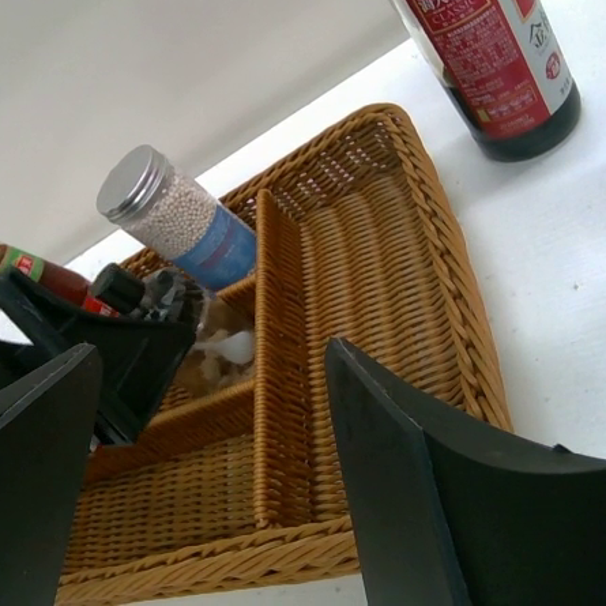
hand lateral shift for the brown wicker divided tray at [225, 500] = 0.2 cm to the right.
the tall dark bottle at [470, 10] left/right of gripper = Right.
forward reach from fingertips to the brown wicker divided tray = 3.8 cm.
the tall dark bottle offset from fingertips along pointing direction = 20.1 cm.
